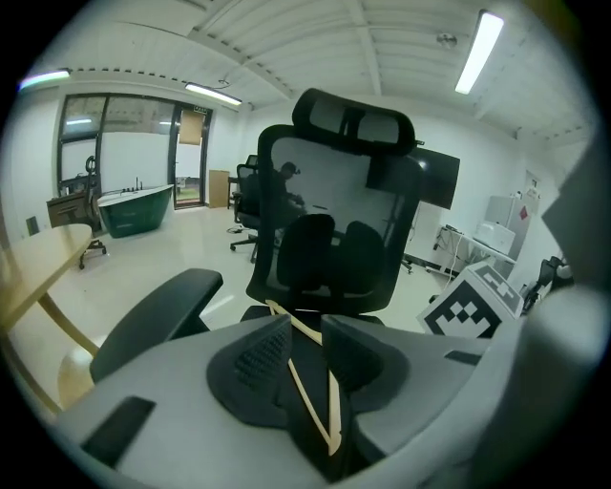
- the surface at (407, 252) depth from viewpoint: 3.43 meters
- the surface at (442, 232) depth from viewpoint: 2.87 meters
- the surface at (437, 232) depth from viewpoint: 2.95 meters
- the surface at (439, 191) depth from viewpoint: 2.39 meters
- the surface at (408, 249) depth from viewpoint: 3.40 meters
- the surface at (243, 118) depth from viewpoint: 4.85 meters
